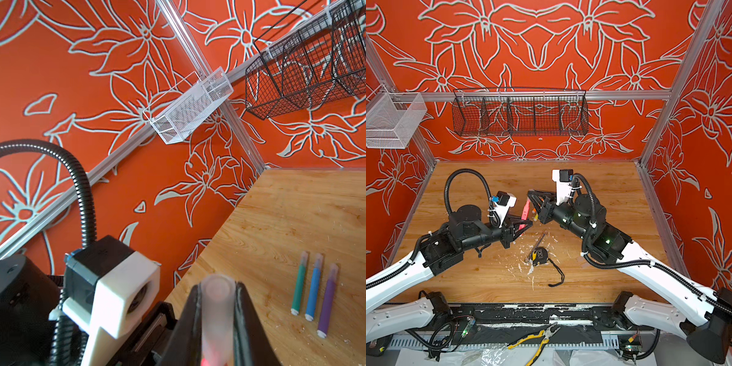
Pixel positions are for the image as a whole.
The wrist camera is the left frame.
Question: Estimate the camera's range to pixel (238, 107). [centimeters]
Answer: 77.9 centimeters

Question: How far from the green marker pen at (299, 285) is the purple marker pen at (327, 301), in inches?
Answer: 2.4 inches

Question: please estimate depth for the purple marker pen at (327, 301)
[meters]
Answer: 0.356 meters

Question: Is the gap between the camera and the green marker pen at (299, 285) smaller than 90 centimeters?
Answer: yes

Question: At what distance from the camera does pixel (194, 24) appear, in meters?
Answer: 0.674 meters

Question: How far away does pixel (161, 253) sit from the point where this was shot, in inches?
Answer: 29.5 inches

